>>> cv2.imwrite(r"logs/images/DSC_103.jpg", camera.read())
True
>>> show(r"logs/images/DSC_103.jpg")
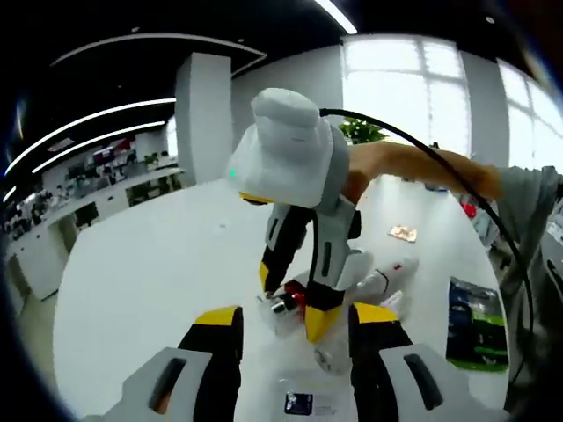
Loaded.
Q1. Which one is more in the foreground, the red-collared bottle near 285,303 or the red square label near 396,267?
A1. the red-collared bottle

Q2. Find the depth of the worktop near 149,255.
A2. ~0.30m

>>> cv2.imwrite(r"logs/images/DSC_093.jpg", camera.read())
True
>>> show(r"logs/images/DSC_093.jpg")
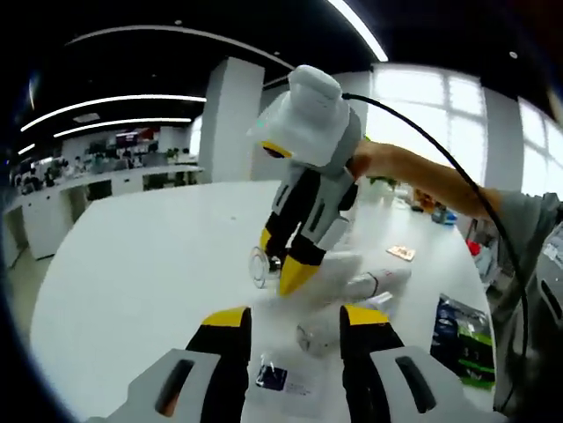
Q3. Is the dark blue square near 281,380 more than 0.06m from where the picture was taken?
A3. yes

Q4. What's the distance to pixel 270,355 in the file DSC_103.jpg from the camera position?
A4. ~0.15m

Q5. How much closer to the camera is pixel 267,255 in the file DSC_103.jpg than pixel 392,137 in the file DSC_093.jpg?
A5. 1.82m

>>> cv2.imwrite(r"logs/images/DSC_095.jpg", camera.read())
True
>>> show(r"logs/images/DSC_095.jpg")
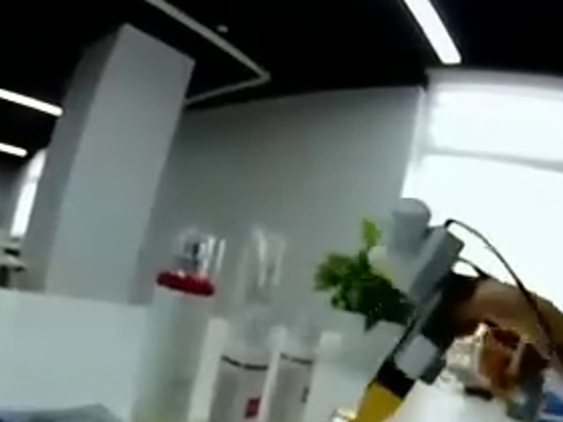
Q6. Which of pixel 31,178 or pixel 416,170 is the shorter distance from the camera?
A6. pixel 416,170

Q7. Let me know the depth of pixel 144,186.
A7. ~3.06m

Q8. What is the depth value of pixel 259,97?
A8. ~3.79m

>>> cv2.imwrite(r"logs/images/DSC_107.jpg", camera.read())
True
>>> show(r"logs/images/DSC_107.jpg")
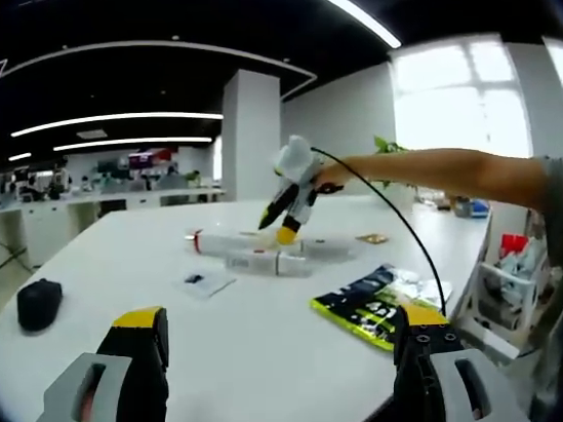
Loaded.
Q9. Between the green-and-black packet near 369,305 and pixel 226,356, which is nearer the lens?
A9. pixel 226,356

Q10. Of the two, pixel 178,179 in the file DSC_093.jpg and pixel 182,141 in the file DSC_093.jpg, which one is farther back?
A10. pixel 182,141 in the file DSC_093.jpg

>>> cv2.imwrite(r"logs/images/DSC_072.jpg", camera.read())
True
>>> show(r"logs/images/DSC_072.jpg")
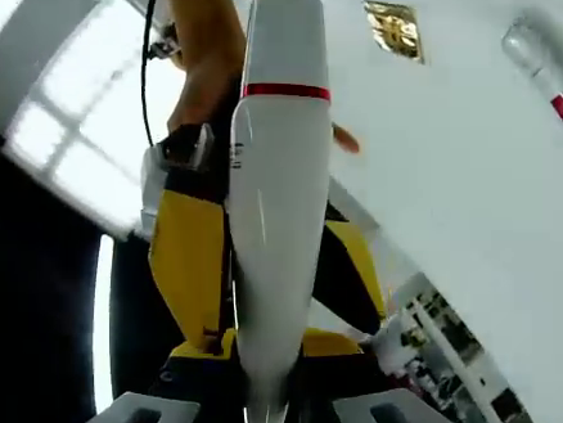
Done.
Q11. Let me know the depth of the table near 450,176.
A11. ~0.33m

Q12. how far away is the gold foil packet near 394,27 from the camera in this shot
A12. ~0.20m

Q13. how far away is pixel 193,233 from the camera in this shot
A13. ~0.08m

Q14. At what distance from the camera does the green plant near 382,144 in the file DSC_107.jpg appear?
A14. ~1.11m

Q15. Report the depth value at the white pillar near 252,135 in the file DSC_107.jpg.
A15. ~2.97m

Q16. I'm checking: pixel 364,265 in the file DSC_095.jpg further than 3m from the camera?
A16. no

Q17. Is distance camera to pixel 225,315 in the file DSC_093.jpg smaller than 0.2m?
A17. yes

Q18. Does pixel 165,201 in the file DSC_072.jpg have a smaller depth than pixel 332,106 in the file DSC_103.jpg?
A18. yes

